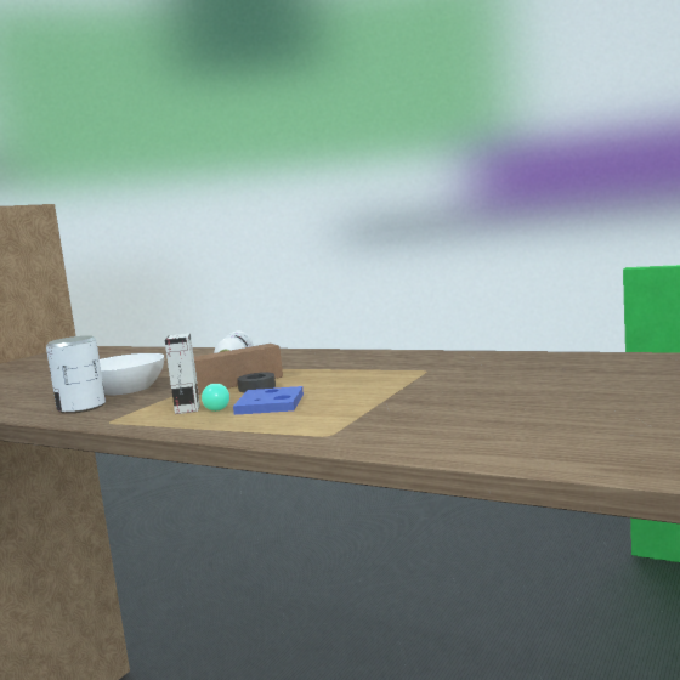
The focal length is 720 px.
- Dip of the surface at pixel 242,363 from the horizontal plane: 90 deg
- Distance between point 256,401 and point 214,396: 6.0 cm
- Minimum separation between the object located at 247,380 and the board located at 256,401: 3.6 cm
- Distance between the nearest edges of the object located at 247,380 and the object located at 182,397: 8.1 cm
